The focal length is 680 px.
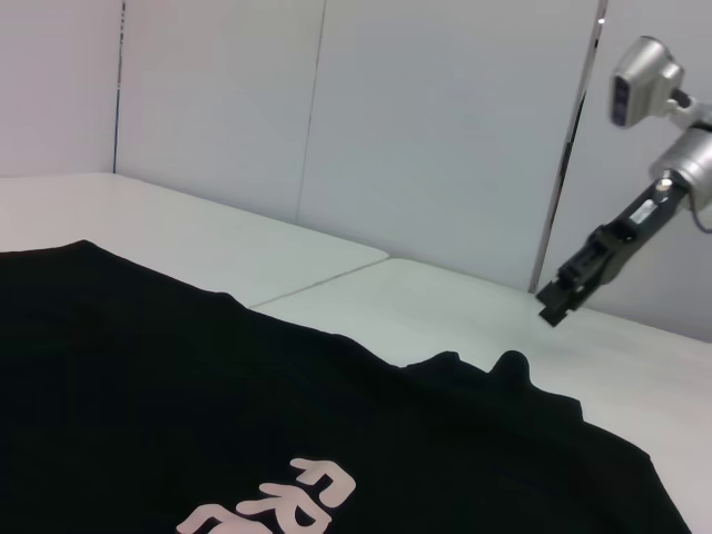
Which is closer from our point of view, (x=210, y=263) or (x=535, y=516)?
(x=535, y=516)

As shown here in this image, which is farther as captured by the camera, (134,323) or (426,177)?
(426,177)

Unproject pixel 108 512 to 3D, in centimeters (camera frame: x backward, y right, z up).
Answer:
(-35.6, -12.5, -12.6)

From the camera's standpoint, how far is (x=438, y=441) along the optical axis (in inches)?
18.62

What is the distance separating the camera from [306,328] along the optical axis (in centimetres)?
62.9

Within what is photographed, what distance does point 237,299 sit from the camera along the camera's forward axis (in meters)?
0.70

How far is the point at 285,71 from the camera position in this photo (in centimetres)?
101.1

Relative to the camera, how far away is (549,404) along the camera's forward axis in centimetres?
54.9

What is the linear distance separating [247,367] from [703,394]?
1.402ft

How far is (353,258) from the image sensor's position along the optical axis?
0.92 m

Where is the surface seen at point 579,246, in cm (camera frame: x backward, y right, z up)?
(-85.5, 28.9, 3.1)

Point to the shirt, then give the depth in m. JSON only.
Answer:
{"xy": [168, 389], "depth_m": 0.487}

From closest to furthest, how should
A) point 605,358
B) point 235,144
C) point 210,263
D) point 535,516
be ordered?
1. point 535,516
2. point 605,358
3. point 210,263
4. point 235,144

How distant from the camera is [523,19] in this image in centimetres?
84.2

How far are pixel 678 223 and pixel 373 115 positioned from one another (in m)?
0.42

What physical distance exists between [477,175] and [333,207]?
22.9 cm

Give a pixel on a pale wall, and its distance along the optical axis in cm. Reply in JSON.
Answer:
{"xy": [445, 134], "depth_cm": 91.2}

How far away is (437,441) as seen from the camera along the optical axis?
1.551ft

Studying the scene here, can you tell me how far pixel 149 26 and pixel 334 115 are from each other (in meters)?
0.37
